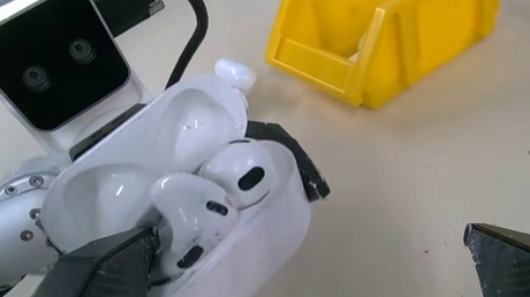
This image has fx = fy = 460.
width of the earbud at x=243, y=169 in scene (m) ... 0.016
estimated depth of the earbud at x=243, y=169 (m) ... 0.113
